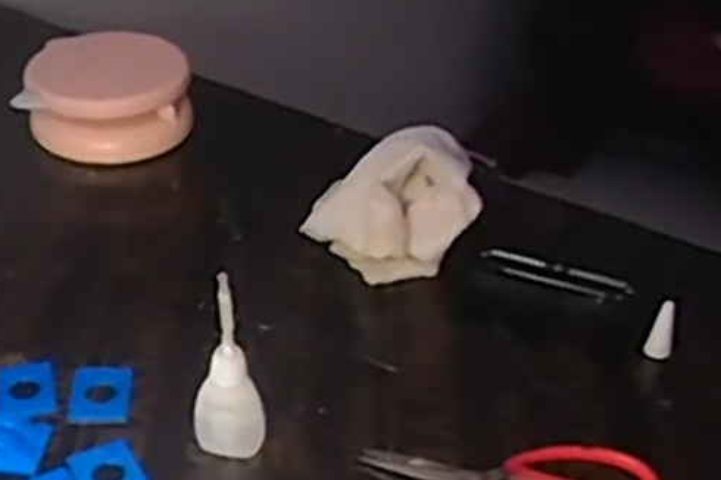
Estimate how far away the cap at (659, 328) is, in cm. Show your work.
Edges: (674, 300), (649, 359)
True size ≈ 3.7 cm
Size in the image = √((674 − 649)² + (359 − 300)²) = 64 px
Focal length ≈ 1070 px
Depth = focal length × true size / size in the image = 1070 × 3.7 / 64 = 61.9 cm
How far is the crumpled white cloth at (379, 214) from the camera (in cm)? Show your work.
Edges: (452, 135), (351, 268)
True size ≈ 10.6 cm
Size in the image = √((452 − 351)² + (268 − 135)²) = 167 px
Depth = focal length × true size / size in the image = 1070 × 10.6 / 167 = 67.9 cm
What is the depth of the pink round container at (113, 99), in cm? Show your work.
Edges: (10, 101), (192, 101)
True size ≈ 13.6 cm
Size in the image = 192 − 10 = 182 px
Depth = focal length × true size / size in the image = 1070 × 13.6 / 182 = 80.0 cm
